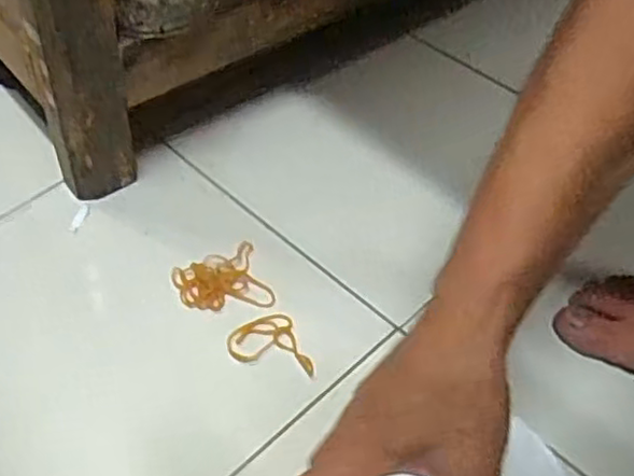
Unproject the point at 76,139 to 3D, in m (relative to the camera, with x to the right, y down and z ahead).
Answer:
(-0.189, -0.077, 0.554)

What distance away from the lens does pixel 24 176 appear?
74.2 centimetres

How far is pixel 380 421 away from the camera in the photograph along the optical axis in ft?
1.146

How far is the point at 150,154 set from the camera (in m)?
0.642

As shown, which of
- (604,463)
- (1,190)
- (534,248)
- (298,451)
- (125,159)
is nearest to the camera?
(534,248)

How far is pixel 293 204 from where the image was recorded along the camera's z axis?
2.075 ft

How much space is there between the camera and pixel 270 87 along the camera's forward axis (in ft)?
2.475

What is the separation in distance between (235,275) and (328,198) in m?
0.119

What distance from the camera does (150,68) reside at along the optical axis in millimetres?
548

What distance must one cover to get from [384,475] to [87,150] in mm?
357

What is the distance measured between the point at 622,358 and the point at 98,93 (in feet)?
1.416

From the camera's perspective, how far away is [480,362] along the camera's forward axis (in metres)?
0.338

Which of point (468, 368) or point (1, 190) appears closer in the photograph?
point (468, 368)

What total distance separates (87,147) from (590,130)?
1.238 ft

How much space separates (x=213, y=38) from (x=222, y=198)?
13.4 cm

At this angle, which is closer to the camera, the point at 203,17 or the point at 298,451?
the point at 298,451

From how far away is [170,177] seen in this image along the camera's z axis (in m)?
0.633

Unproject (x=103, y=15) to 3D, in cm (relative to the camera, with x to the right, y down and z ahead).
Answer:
(-15.1, -15.5, 50.1)

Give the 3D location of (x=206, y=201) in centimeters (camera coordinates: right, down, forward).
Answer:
(-9.8, -3.1, 62.4)

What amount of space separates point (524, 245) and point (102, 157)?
1.204 feet

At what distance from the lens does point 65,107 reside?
53.0 cm

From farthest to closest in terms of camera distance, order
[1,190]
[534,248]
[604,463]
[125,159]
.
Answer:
[1,190]
[125,159]
[604,463]
[534,248]

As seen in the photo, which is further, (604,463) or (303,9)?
(303,9)
